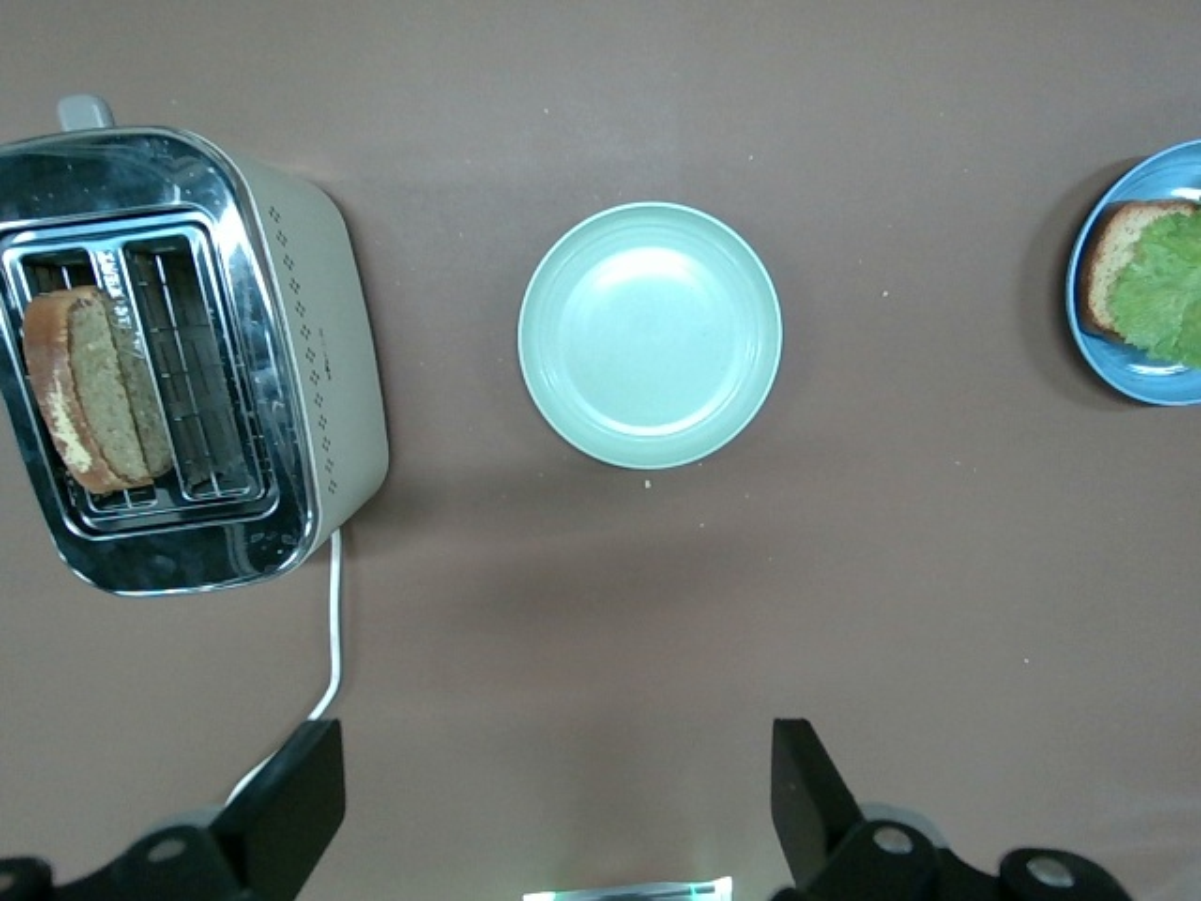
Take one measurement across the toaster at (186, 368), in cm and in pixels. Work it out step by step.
True size ~ 24.4 cm
Edge pixels: (147, 128), (223, 585)
Size in the image = sqrt((223 - 147)**2 + (585 - 128)**2) = 463 px
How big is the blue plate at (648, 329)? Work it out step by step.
True size ~ 19.9 cm
Edge pixels: (650, 203), (650, 468)
Size in the image = 468 - 203 = 265 px
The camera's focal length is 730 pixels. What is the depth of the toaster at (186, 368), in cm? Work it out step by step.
Depth = focal length * true size / size in the image = 730 * 24.4 / 463 = 38.5 cm
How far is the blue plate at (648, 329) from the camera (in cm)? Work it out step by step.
Depth = focal length * true size / size in the image = 730 * 19.9 / 265 = 54.8 cm
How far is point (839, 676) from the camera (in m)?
0.640
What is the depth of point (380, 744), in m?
0.639
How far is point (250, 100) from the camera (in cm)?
52.5
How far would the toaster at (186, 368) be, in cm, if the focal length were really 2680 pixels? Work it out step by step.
Depth = focal length * true size / size in the image = 2680 * 24.4 / 463 = 141.2 cm
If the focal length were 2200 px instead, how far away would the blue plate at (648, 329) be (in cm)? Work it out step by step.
Depth = focal length * true size / size in the image = 2200 * 19.9 / 265 = 165.2 cm
